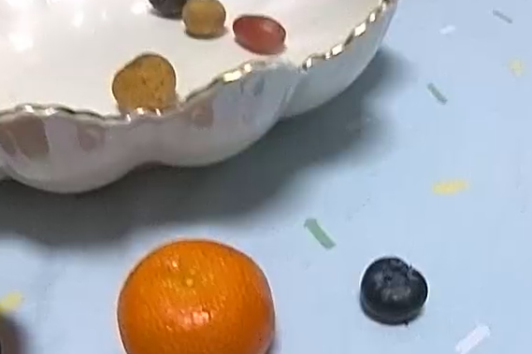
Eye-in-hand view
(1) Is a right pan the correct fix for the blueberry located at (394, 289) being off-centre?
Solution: yes
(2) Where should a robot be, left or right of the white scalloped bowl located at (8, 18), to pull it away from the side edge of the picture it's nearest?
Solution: right
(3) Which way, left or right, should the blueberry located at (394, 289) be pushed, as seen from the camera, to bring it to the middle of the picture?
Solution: left
